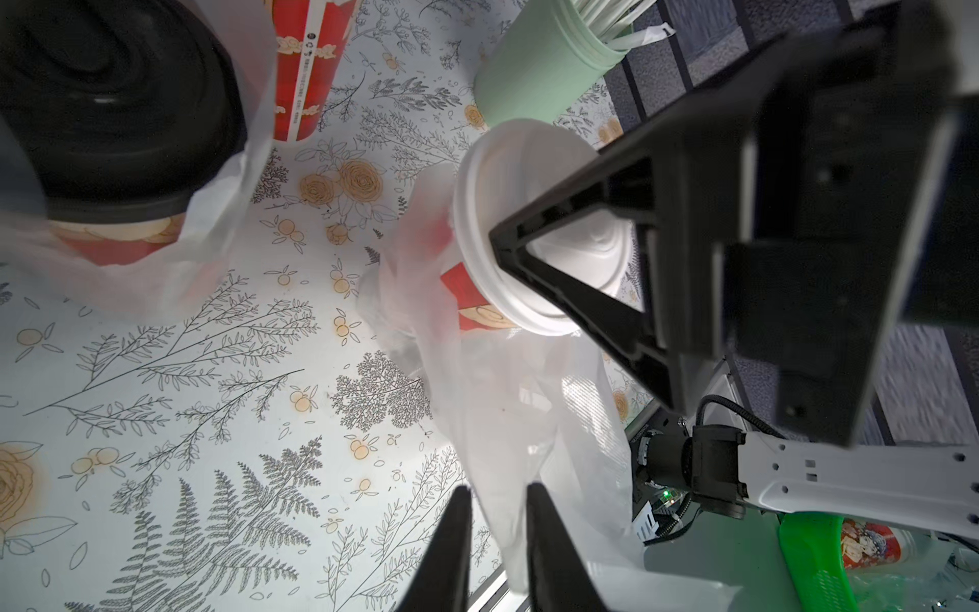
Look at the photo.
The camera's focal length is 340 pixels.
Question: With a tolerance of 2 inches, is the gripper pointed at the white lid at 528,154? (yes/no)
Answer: No

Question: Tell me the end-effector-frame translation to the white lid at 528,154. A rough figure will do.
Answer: 1 inch to the right, 3 inches up, 3 inches forward

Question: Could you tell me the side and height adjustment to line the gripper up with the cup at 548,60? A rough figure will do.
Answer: 2 inches to the right, 5 inches up

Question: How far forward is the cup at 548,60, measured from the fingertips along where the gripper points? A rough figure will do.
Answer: About 13 inches

